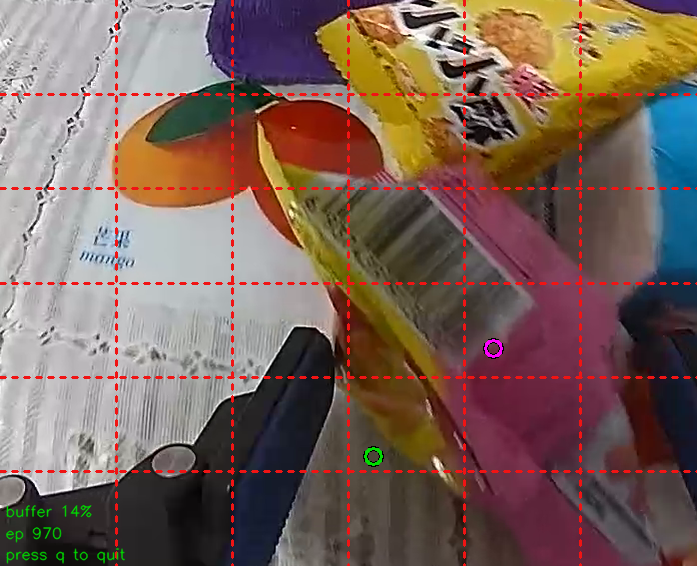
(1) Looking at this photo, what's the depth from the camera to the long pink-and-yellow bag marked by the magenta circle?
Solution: ~9.1 cm.
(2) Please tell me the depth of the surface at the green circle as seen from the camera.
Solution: ~15.0 cm.
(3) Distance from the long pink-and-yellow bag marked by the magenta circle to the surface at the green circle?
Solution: ~7.0 cm.
